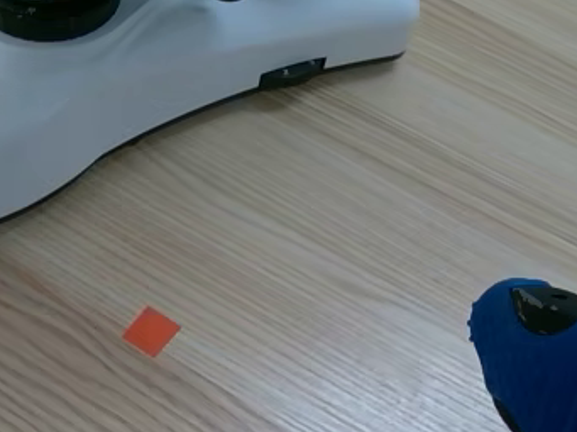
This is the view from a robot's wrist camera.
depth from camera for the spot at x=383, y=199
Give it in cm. The spot at x=383, y=199 sits about 36.2 centimetres away.
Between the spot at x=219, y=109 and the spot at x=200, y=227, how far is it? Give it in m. Roughly 0.081 metres in a straight line.
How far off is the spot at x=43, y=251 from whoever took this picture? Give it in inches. Close to 12.2 inches.
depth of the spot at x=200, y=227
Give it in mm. Close to 333 millimetres.
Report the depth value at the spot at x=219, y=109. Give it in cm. Roughly 38.0 centimetres.
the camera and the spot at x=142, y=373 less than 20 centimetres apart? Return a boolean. False
